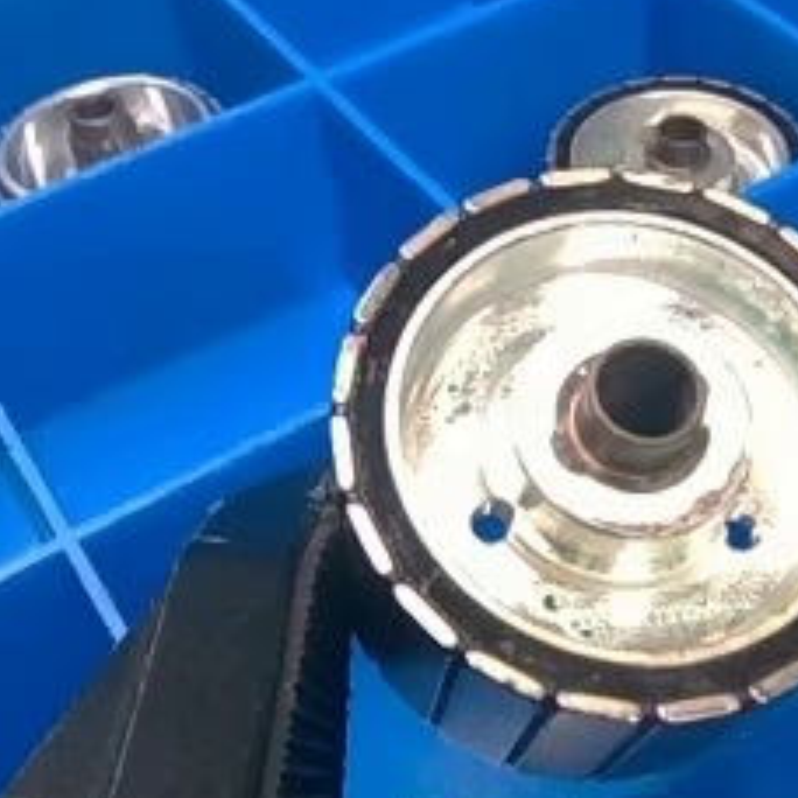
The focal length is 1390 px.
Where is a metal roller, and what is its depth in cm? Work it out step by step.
Pixel: (628, 442)
Endpoints: (575, 173), (682, 744)
Size in pixels = √((682 − 575)² + (744 − 173)²) = 581 px
Physical size ≈ 3.8 cm
Depth = focal length × physical size ÷ size in pixels = 1390 × 3.8 ÷ 581 = 9.1 cm
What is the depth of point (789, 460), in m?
0.086
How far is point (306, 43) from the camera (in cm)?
21.8
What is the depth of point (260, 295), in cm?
18.4
